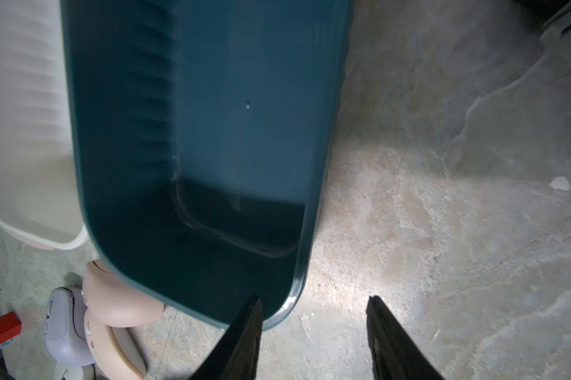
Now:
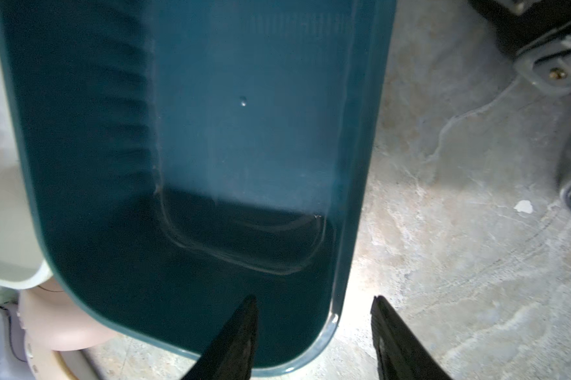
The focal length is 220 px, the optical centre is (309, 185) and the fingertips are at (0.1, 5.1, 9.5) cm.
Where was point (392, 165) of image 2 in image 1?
[418, 147]
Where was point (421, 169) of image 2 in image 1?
[448, 149]
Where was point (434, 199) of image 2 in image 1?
[461, 179]
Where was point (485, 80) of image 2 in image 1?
[511, 57]
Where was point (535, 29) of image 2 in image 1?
out of view
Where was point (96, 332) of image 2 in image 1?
[143, 311]
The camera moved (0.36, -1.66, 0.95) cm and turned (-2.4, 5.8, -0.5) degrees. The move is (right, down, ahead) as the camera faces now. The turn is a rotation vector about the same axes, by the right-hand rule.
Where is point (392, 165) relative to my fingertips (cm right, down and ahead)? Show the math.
Same point in image 1: (418, 147)
Lens distortion: small
With the camera's turn undone = (418, 147) rotated by (2.4, -5.8, 0.5) degrees = (393, 140)
Shift in y = 140 - 165 = -25 px
Pixels from centre = 140 - 185 = -45 px
Depth = (focal length * move down - pixels from centre * move ahead) / shift = (220 * (-1.66) - (-45) * 0.95) / (-25) = (-365.2 - (-42.75)) / (-25) = -322.45 / (-25) = 12.9 cm
Right of the camera = (x - centre x) * depth / focal length = (392 - 309) * 12.9 / 220 = 4.9 cm
Down from the camera = (y - centre y) * depth / focal length = (165 - 185) * 12.9 / 220 = -1.2 cm
From the fingertips = (right, down, depth) - fingertips = (4.9, -1.2, 12.9) - (0.1, 5.1, 9.5) = (4.8, -6.3, 3.4) cm
Between the fingers? no
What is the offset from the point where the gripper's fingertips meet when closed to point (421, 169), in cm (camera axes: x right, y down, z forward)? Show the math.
Same point in image 1: (448, 149)
Lens distortion: small
With the camera's turn undone = (448, 149) rotated by (2.4, -5.8, 0.5) degrees = (420, 143)
Shift in y = 143 - 169 = -26 px
Pixels from centre = 143 - 185 = -42 px
Depth = (focal length * move down - pixels from centre * move ahead) / shift = (220 * (-1.66) - (-42) * 0.95) / (-26) = (-365.2 - (-39.9)) / (-26) = -325.3 / (-26) = 12.5 cm
Right of the camera = (x - centre x) * depth / focal length = (421 - 309) * 12.5 / 220 = 6.4 cm
Down from the camera = (y - centre y) * depth / focal length = (169 - 185) * 12.5 / 220 = -0.9 cm
From the fingertips = (right, down, depth) - fingertips = (6.4, -0.9, 12.5) - (0.1, 5.1, 9.5) = (6.3, -6.0, 3.0) cm
Between the fingers? no
